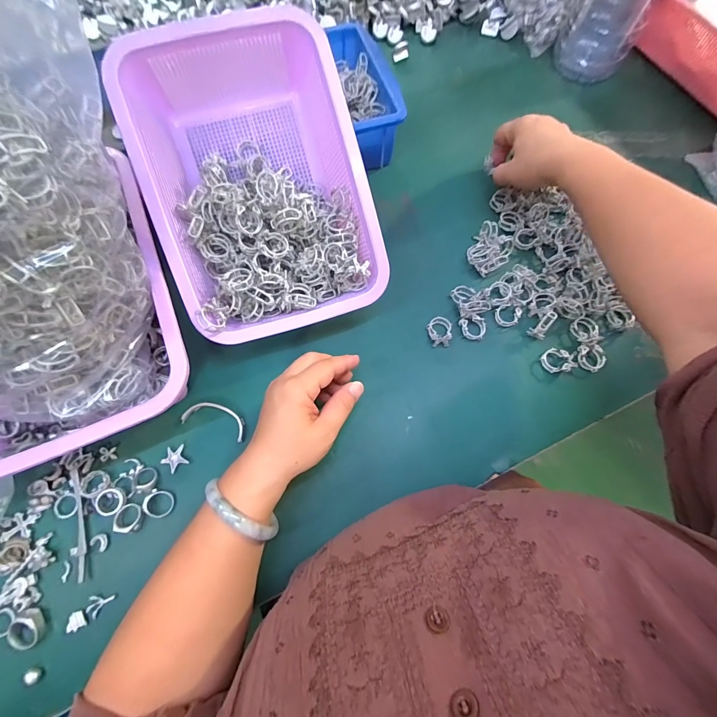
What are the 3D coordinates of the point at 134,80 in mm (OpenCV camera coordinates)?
(-195, -243, 301)

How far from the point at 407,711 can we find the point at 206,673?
153mm

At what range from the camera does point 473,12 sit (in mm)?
537

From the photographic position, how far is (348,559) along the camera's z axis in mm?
246

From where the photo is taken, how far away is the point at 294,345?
0.38m

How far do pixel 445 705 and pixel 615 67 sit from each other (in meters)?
0.76

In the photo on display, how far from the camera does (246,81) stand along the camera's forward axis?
1.145 ft

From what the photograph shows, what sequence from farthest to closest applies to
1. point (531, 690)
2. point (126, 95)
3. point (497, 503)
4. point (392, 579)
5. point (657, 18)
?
point (657, 18), point (126, 95), point (497, 503), point (392, 579), point (531, 690)

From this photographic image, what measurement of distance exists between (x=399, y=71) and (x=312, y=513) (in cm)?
61.2

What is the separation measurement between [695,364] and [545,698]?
0.22 meters

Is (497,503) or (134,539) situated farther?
(134,539)

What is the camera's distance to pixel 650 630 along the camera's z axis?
15.7 centimetres

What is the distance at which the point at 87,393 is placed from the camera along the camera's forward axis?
0.937ft

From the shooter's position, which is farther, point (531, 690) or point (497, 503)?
point (497, 503)

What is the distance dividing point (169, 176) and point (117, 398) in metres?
0.22

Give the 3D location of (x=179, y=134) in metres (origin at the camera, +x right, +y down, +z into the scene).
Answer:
(-0.184, -0.230, 0.355)

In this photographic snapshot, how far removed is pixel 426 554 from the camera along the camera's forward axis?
0.22 meters

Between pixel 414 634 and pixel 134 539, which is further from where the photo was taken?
pixel 134 539

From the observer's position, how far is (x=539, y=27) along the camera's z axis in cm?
52.1

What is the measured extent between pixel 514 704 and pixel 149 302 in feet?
1.18

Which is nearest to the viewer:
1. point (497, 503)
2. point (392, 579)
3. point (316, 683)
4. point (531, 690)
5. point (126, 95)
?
point (531, 690)

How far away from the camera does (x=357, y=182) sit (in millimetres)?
327

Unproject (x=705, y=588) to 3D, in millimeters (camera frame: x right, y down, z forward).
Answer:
(155, 102, 154)
